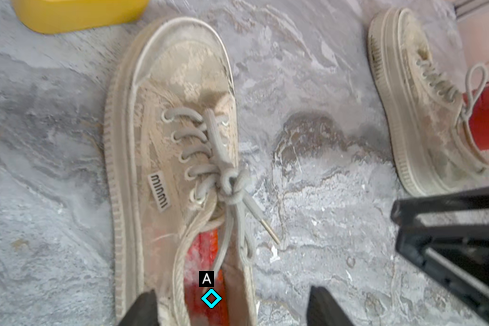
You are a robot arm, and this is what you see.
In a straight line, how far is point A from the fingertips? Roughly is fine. 125 mm.
